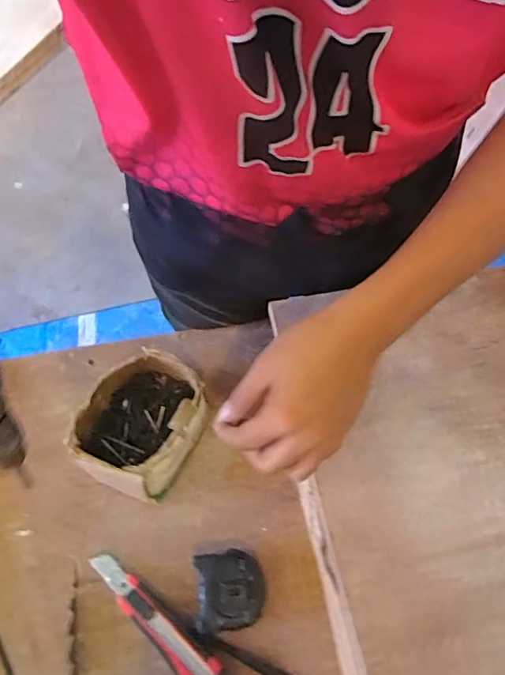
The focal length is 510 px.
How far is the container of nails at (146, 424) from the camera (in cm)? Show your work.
Edge pixels: (183, 362), (102, 483)
Real size ≈ 16.0 cm
Size in the image = sqrt((183 - 102)^2 + (483 - 362)^2) = 146 px
Depth = focal length * real size / size in the image = 510 * 16.0 / 146 = 55.9 cm
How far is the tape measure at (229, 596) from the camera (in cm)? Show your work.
Edge pixels: (230, 548), (230, 631)
Real size ≈ 8.1 cm
Size in the image = 631 - 548 = 83 px
Depth = focal length * real size / size in the image = 510 * 8.1 / 83 = 49.8 cm
